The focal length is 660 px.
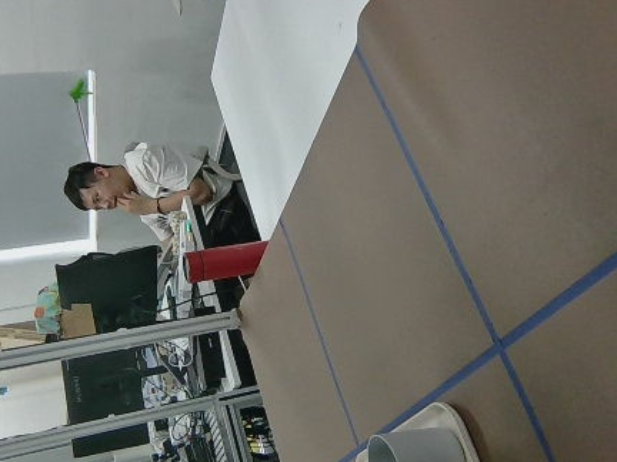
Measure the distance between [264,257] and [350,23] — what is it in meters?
0.456

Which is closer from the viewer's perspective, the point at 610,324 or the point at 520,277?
the point at 610,324

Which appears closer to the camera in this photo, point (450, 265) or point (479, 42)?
point (479, 42)

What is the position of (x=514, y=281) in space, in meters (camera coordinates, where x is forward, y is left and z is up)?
(0.607, -0.186, -0.046)

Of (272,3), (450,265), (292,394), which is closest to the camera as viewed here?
(450,265)

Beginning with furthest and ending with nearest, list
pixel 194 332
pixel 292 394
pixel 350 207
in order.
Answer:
pixel 194 332, pixel 292 394, pixel 350 207

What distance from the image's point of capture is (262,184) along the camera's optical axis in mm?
1523

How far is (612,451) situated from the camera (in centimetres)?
53.0

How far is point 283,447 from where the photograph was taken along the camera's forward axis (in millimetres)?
1294

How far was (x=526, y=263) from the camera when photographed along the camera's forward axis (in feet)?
1.935

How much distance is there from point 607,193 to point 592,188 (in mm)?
15

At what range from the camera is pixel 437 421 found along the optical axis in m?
0.747

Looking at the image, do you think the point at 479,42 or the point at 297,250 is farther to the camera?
the point at 297,250

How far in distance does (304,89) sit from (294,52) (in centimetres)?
7.9

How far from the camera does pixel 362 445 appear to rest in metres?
0.958

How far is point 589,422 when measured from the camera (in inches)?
21.59

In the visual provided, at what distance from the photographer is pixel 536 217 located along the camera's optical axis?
0.570 m

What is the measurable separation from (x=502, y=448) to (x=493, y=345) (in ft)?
0.338

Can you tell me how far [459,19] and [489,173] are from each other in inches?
5.84

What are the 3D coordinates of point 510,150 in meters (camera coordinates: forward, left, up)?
(0.585, -0.177, 0.071)

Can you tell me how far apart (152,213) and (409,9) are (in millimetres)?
2122

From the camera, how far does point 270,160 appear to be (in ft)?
4.753

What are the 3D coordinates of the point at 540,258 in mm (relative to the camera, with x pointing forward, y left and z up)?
(572, -197, -24)
